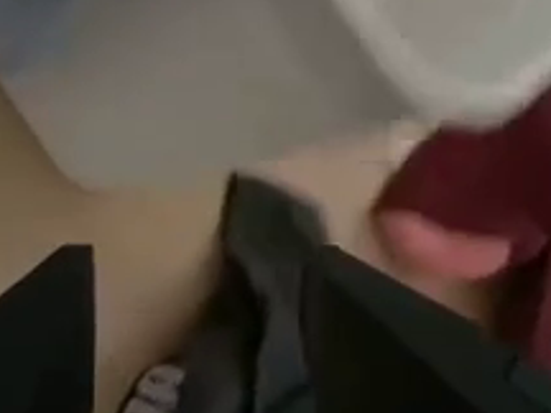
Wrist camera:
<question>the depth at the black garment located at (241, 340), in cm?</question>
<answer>37.5 centimetres.</answer>
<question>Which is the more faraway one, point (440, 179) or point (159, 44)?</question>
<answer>Point (440, 179).</answer>
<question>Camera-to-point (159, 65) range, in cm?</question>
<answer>23.5 centimetres.</answer>
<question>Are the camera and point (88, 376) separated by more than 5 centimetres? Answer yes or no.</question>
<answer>Yes.</answer>
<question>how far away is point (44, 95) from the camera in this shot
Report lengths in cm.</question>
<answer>30.6 centimetres.</answer>
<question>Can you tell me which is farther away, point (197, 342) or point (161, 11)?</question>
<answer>Point (197, 342).</answer>
